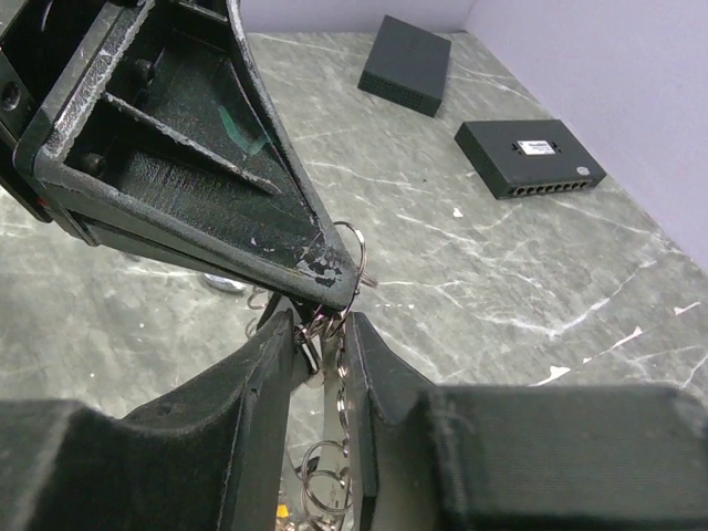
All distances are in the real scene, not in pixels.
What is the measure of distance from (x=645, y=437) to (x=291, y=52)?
615mm

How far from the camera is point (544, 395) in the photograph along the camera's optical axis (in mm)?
34

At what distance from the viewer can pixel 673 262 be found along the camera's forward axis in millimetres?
553

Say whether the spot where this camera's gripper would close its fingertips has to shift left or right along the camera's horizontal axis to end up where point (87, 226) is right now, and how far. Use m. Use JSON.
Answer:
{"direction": "left", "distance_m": 0.066}

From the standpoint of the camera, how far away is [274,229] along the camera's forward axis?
5.20 inches

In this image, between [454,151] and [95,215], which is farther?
[454,151]

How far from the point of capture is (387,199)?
47.3 cm

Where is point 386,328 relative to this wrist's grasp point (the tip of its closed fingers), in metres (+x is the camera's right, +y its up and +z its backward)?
(0.036, -0.032, -0.235)

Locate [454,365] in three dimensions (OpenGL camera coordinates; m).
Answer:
(0.079, -0.079, -0.383)

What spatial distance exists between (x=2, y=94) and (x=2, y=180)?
29 mm

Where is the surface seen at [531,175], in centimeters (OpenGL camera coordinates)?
(19.3, 9.8, -52.8)

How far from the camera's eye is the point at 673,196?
57.6cm

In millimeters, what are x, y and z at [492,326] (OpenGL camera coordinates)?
(119, -53, -418)

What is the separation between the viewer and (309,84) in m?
0.549

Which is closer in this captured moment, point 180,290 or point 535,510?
point 535,510

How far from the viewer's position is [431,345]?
388 mm

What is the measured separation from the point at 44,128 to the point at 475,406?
0.115 meters

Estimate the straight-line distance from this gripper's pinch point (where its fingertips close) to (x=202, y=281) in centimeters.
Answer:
23.5

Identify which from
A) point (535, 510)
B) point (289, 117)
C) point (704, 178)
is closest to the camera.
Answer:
point (535, 510)

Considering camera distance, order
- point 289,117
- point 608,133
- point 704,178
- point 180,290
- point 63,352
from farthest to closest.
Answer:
1. point 608,133
2. point 704,178
3. point 289,117
4. point 180,290
5. point 63,352

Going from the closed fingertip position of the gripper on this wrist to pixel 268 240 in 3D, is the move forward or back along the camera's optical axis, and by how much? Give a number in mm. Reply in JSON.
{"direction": "back", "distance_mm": 18}

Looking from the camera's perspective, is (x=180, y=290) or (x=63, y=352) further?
(x=180, y=290)

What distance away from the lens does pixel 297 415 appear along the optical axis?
32.2 cm

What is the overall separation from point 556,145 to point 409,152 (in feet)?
0.622

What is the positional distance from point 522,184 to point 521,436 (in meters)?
0.523

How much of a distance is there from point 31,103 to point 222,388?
8.2 centimetres

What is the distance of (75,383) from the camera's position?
0.292 metres
